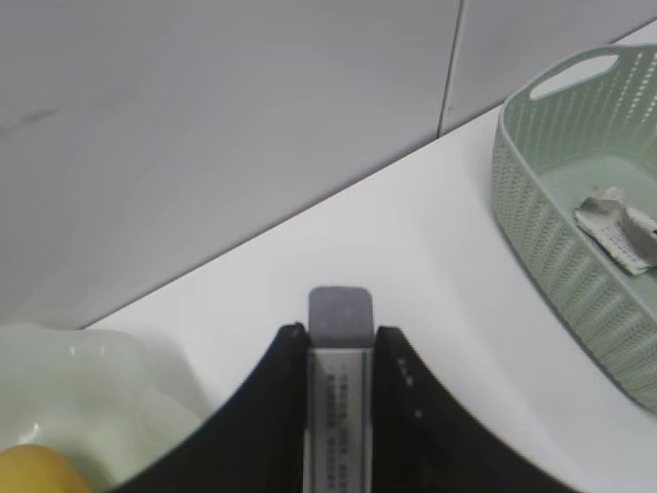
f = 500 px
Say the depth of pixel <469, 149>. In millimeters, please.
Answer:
Close to 401 millimeters.
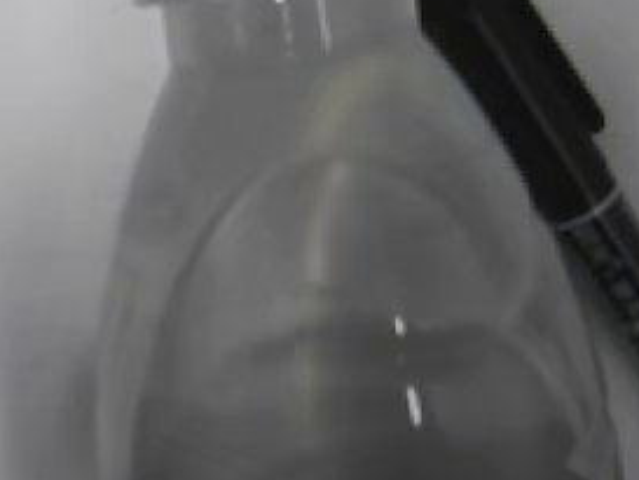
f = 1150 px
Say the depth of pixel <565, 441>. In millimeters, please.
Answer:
Close to 122 millimeters.
